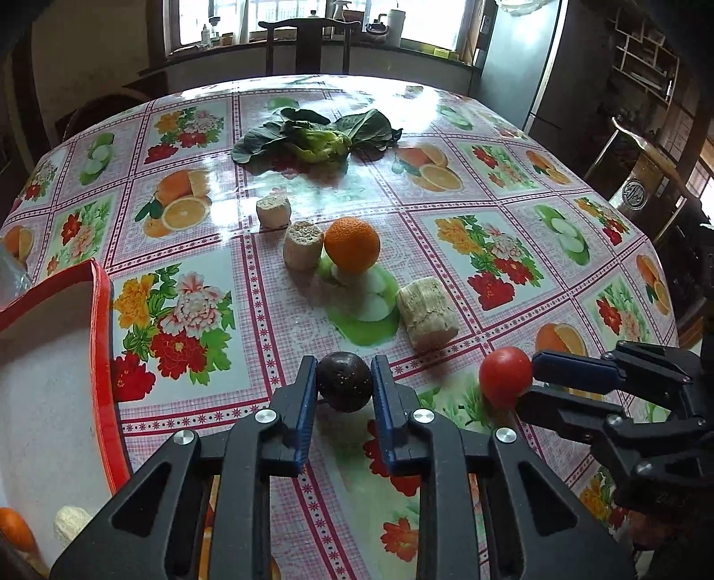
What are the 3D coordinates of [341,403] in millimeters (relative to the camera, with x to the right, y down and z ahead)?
(-1, 48, 112)

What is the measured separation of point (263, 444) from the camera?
0.226 ft

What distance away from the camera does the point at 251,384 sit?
127 millimetres

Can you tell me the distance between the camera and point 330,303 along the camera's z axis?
0.160 meters

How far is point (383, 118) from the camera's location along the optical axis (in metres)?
0.265

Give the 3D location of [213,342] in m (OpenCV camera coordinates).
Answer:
(-0.071, 0.027, 0.138)

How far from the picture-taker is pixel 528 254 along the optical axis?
208 millimetres

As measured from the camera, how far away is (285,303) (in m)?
0.158

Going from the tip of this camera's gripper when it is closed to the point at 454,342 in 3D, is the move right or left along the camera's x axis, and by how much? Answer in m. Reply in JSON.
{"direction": "right", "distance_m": 0.066}

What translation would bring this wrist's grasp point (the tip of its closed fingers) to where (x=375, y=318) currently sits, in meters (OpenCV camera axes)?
(0.019, -0.020, 0.027)

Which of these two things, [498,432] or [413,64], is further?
[413,64]

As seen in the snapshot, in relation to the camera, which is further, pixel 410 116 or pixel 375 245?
pixel 410 116

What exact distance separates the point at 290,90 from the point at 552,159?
445 mm

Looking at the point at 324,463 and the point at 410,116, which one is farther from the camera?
the point at 410,116

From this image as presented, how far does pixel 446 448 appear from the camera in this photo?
0.063 metres

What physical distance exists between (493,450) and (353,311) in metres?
0.110

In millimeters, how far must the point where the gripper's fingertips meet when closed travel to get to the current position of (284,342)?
34

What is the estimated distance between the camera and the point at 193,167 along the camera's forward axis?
0.223 m

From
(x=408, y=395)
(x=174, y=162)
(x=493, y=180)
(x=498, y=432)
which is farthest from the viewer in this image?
(x=493, y=180)

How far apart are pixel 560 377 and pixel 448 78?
5.775 feet

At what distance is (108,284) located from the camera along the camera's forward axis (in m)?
0.135

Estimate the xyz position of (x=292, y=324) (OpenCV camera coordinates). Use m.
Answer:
(-0.028, 0.018, 0.150)

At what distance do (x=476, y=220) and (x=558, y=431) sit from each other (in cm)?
19.5

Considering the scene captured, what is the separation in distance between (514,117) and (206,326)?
62.68 inches

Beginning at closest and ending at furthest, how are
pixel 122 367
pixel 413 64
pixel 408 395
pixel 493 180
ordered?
pixel 408 395 → pixel 122 367 → pixel 493 180 → pixel 413 64

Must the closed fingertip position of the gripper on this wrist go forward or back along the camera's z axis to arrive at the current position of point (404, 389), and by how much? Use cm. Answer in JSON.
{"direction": "back", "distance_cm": 3.4}

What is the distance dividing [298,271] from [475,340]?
0.119m
